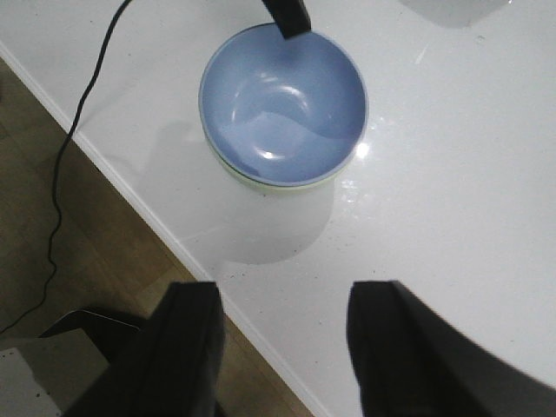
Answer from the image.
### Pixel (426, 343) and pixel (238, 235): how much farther off is the second one?
[A] 5.5 in
[B] 7.9 in
[C] 11.3 in
[D] 16.2 in
C

### What's the distance from my viewpoint to pixel (64, 240)?
[A] 44.7 in
[B] 72.5 in
A

### How much more distant than pixel (214, 384) is pixel (269, 38)?
[A] 10.1 in
[B] 2.6 in
[C] 5.1 in
A

### Give me the range from the camera to pixel (104, 195).
[A] 9.8 in
[B] 21.4 in
[C] 46.8 in
C

